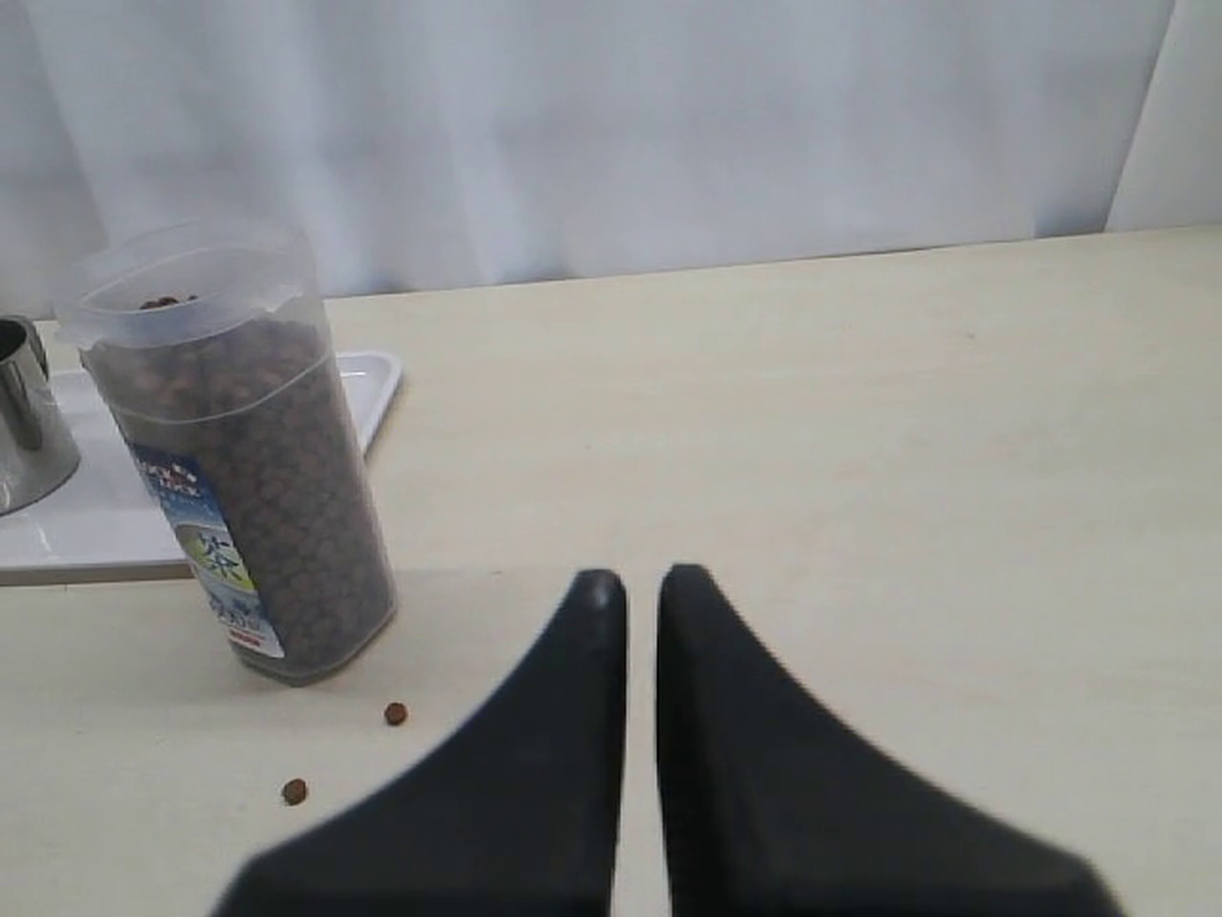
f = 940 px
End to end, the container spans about 7 inches.
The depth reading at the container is 13 inches.
